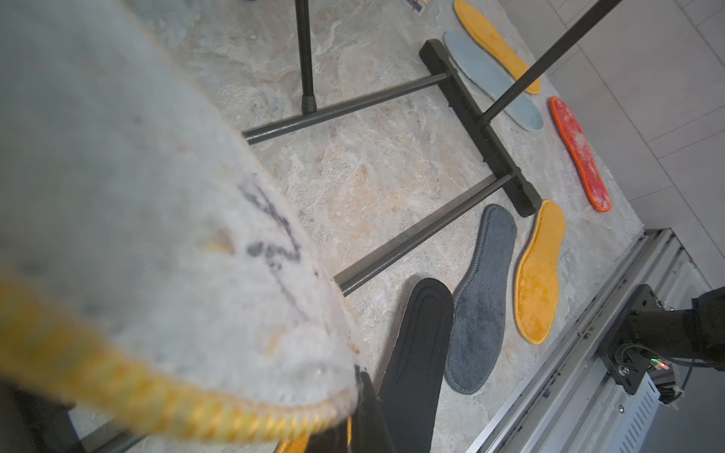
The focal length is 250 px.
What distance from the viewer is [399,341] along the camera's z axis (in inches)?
10.61

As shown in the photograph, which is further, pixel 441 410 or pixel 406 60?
pixel 406 60

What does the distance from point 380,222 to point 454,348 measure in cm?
16.3

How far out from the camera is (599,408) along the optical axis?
0.351 metres

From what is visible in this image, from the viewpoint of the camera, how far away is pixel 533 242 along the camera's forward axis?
0.399 m

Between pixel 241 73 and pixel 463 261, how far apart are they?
1.176ft

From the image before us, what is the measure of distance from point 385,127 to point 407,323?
0.250 meters

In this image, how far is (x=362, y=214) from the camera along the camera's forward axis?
0.307 meters

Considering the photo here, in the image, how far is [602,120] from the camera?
0.590 metres

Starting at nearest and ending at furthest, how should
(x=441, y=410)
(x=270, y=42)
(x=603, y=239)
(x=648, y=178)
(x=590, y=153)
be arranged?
(x=441, y=410)
(x=270, y=42)
(x=603, y=239)
(x=590, y=153)
(x=648, y=178)

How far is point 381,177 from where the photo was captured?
1.092 feet

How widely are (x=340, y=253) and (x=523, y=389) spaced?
11.40 inches

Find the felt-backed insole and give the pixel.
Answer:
(156, 235)

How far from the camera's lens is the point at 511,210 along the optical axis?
0.409 metres

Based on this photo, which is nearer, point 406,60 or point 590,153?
point 406,60

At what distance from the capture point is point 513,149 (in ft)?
1.513

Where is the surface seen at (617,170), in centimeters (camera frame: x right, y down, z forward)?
(63.3, -15.1, 60.3)

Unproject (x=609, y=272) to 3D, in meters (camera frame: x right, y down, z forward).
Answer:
(0.471, 0.059, 0.461)
